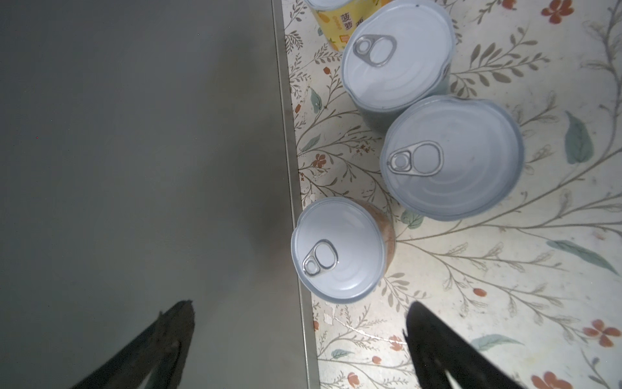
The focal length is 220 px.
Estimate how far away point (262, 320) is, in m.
0.179
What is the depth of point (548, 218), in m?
0.155
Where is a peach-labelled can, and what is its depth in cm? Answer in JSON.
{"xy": [338, 249], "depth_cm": 16.7}
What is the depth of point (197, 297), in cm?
13.0
